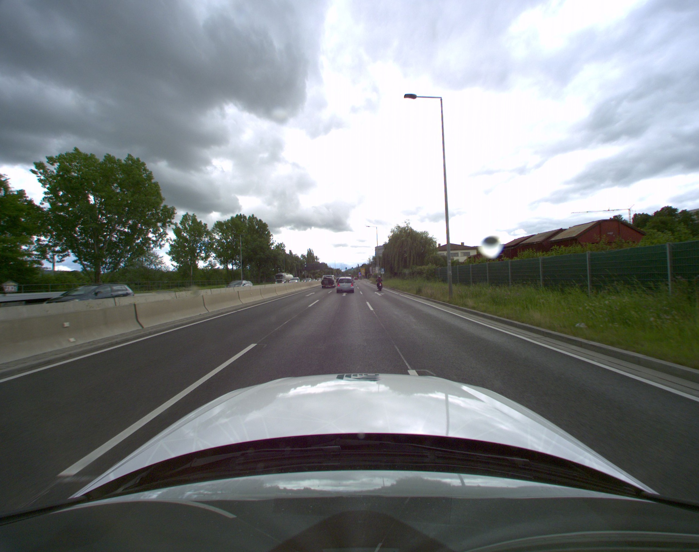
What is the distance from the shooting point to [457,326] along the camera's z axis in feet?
25.6

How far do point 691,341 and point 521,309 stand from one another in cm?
466

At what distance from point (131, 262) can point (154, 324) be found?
36.5 meters

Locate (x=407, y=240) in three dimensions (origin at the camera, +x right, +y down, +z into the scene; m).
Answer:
(10.39, -6.69, 51.65)

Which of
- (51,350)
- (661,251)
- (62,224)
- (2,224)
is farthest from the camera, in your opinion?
(62,224)

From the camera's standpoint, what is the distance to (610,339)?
5.22 meters

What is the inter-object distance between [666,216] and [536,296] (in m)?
62.4

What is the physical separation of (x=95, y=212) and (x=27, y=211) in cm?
527

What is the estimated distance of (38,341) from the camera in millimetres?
5186

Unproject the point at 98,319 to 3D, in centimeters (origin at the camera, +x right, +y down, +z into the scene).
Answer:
(-635, 111, 648)

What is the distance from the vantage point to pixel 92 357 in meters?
5.09

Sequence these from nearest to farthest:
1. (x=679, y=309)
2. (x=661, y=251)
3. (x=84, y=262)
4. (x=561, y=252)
1. (x=679, y=309)
2. (x=661, y=251)
3. (x=561, y=252)
4. (x=84, y=262)

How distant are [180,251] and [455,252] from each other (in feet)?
230

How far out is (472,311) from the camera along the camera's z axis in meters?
10.4

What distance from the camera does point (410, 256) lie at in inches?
2044

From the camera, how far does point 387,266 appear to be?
55.5 m

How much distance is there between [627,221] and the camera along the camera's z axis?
47.5ft

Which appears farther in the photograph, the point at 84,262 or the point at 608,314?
the point at 84,262

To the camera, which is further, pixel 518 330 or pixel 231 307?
pixel 231 307

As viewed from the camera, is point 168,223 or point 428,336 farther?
point 168,223

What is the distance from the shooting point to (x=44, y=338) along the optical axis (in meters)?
5.32

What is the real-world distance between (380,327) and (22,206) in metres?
34.8

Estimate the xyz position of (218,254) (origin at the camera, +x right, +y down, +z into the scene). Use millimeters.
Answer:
(-31688, -4587, 61059)
